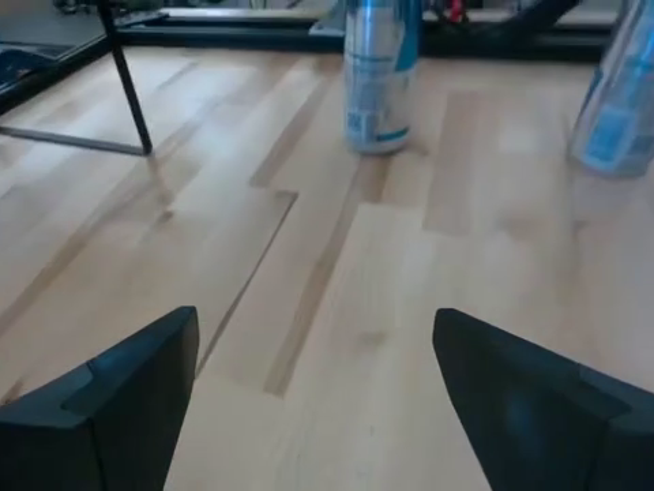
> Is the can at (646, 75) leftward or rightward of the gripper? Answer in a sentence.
Horizontally, the can at (646, 75) is offset from the gripper to the right.
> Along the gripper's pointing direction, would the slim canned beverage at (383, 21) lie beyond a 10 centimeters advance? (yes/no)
Yes
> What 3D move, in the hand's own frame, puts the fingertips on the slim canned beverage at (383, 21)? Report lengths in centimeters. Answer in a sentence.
The hand-frame displacement from the fingertips to the slim canned beverage at (383, 21) is 5.8 centimeters right, 9.8 centimeters up and 22.1 centimeters forward.
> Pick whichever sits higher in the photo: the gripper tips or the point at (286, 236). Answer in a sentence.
The point at (286, 236) is higher in the photo.
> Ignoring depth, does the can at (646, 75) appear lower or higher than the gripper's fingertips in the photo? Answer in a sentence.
The can at (646, 75) is higher in the photo.
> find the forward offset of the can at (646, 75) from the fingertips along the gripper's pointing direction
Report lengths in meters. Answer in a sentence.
Looking down the gripper's axis, the fingertips are behind the can at (646, 75) by 0.184 meters.
